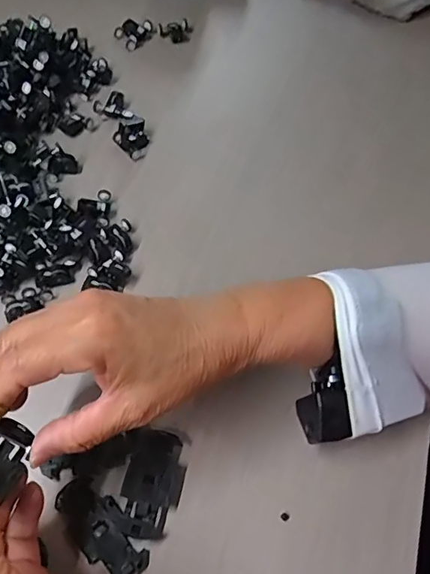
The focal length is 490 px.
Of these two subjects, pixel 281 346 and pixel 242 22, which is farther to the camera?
pixel 242 22

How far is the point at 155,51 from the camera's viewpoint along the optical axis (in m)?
0.56

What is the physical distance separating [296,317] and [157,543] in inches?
6.09

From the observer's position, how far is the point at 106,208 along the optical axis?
41.3cm

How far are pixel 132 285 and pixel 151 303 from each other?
134 mm

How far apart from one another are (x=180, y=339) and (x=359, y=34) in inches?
19.38

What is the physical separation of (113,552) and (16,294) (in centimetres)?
19.6

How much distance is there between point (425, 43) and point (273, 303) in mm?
457

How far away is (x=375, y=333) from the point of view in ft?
0.91

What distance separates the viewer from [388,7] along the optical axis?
1.901 feet

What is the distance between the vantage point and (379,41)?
59.6 cm

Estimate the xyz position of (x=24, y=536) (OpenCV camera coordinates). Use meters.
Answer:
(-0.101, 0.132, 0.241)

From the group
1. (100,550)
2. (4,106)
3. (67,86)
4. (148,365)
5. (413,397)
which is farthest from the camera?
(67,86)

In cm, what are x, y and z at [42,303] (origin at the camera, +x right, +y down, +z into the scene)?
(-13.0, 1.4, 36.1)

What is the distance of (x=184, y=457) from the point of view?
304 mm

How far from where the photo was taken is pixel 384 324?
278 millimetres

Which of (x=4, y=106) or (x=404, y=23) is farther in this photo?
(x=404, y=23)

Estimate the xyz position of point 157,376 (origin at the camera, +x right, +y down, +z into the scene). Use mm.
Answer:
(-29, 46, 241)

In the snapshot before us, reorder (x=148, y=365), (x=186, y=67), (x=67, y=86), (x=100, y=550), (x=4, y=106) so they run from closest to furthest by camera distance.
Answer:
(x=148, y=365) → (x=100, y=550) → (x=4, y=106) → (x=67, y=86) → (x=186, y=67)

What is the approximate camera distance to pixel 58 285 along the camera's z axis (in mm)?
371

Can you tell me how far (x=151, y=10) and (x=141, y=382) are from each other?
499 millimetres

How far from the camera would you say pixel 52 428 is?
236 mm

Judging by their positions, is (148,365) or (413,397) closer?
(148,365)
